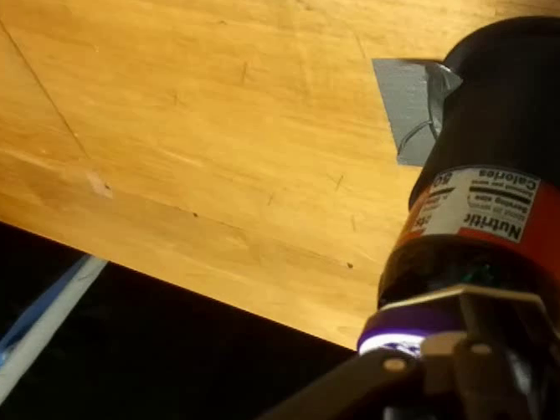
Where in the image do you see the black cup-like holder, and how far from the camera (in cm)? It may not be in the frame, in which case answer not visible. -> (x=547, y=99), 22 centimetres
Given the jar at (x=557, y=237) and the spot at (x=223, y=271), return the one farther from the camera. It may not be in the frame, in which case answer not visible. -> The spot at (x=223, y=271).
